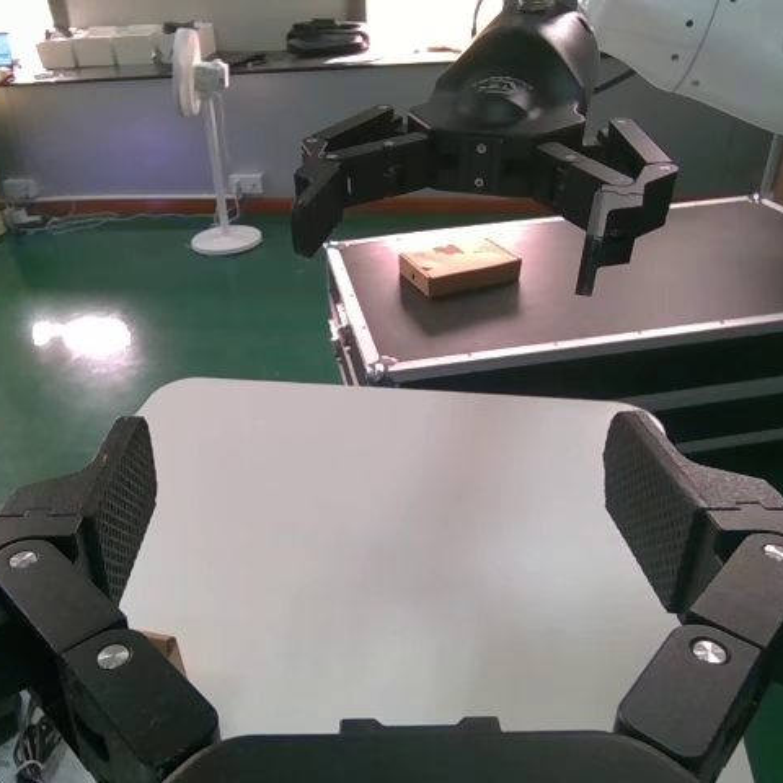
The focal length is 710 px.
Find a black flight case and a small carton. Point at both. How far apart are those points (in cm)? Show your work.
Black flight case: at (651, 294), depth ~ 165.4 cm
Small carton: at (460, 266), depth ~ 166.4 cm
Gap in the image plane ~ 45.0 cm
Depth gap = 166.4 - 165.4 = 1.0 cm
Straight-line distance = sqrt(gap in the image plane**2 + depth gap**2) = sqrt(45.0**2 + 1.0**2) = 45.0 cm
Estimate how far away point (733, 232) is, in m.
2.010
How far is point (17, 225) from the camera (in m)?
3.627
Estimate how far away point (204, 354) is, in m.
2.609
